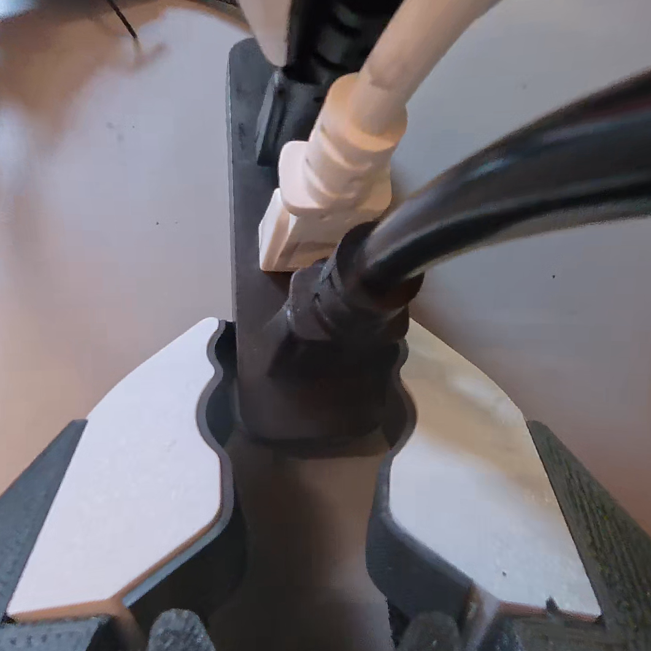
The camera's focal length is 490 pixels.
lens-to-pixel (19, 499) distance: 0.072 metres.
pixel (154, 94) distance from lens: 0.167 metres.
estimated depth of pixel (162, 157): 0.161 metres.
